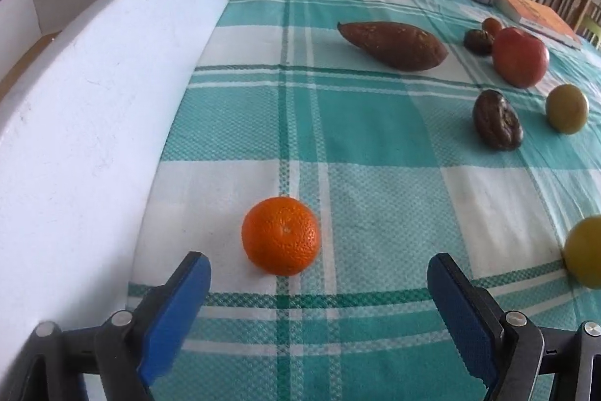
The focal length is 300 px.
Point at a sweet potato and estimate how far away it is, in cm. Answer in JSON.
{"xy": [392, 46], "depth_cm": 22.8}
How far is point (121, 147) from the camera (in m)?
0.120
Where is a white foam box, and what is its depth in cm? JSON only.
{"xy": [76, 122], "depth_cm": 8.2}
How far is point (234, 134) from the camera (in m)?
0.184
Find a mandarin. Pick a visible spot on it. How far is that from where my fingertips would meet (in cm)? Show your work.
Where the fingertips would meet: at (317, 251), depth ≈ 13.1 cm
Mandarin: at (281, 236), depth ≈ 12.0 cm
Forward = object depth - fingertip depth = 12.0 - 13.1 = -1.1 cm
Right of the fingertips ≈ -1.4 cm
Down from the fingertips ≈ -0.9 cm
Distance = sqrt(forward^2 + right^2 + down^2) = sqrt((-1.1)^2 + (-1.4)^2 + (-0.9)^2) = 2.0 cm
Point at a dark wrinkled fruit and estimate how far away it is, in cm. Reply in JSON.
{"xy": [497, 125], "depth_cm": 18.3}
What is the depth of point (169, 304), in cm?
7.6
